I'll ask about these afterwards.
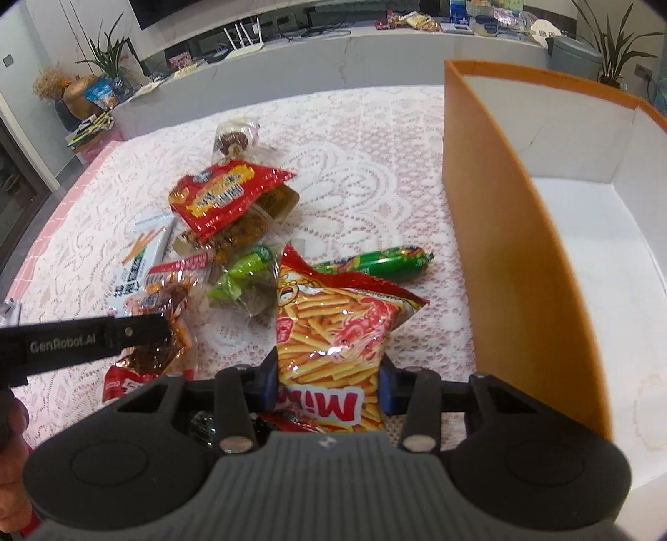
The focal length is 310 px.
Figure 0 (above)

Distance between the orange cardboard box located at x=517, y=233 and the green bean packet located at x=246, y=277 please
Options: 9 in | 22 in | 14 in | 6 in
6 in
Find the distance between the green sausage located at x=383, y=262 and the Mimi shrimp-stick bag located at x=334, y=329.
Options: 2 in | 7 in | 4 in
4 in
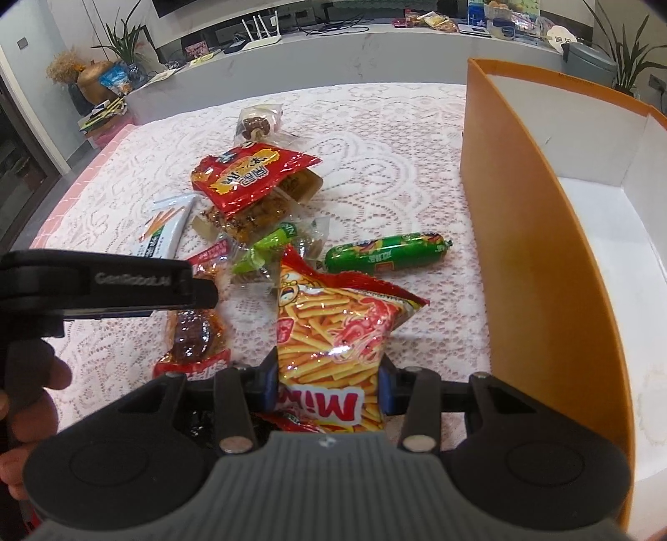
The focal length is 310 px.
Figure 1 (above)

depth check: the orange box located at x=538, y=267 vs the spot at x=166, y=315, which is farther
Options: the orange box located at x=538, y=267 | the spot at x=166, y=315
the spot at x=166, y=315
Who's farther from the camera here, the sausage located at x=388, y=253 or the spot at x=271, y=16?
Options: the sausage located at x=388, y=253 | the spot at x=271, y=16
the spot at x=271, y=16
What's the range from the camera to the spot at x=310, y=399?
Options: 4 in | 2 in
4 in
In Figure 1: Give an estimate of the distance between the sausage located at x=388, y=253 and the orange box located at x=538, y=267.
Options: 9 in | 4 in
4 in
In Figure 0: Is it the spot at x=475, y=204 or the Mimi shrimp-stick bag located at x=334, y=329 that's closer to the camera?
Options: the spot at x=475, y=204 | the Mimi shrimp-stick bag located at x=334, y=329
the Mimi shrimp-stick bag located at x=334, y=329
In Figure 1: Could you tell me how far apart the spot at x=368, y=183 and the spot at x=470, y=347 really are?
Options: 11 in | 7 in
7 in
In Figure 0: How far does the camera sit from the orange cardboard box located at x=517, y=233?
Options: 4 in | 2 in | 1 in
4 in
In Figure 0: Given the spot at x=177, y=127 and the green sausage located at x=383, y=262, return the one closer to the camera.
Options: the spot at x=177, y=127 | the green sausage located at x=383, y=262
the green sausage located at x=383, y=262
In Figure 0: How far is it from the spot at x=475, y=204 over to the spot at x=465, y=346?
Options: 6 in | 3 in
3 in
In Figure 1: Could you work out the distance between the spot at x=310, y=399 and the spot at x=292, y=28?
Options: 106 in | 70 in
70 in
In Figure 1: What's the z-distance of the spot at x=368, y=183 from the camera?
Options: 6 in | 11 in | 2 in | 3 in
11 in
